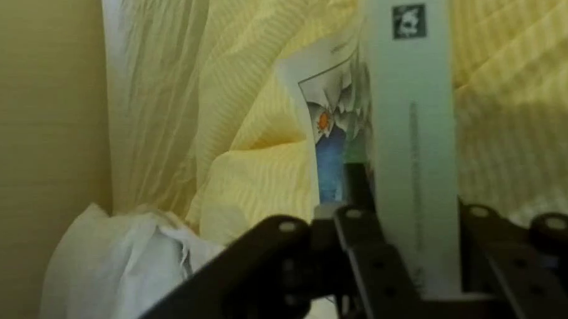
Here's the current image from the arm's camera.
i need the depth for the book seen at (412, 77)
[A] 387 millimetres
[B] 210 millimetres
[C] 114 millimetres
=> [C] 114 millimetres
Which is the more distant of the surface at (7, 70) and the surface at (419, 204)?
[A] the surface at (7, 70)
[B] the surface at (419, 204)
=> [A] the surface at (7, 70)
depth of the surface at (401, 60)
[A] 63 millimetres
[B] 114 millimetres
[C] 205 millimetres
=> [B] 114 millimetres
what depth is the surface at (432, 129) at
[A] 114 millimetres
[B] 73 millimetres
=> [A] 114 millimetres
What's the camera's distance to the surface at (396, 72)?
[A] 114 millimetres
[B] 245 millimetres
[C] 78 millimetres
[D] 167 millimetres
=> [A] 114 millimetres
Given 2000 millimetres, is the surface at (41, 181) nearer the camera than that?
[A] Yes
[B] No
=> [A] Yes
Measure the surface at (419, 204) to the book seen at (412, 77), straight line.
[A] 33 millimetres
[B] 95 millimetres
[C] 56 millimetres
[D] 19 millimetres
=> [A] 33 millimetres
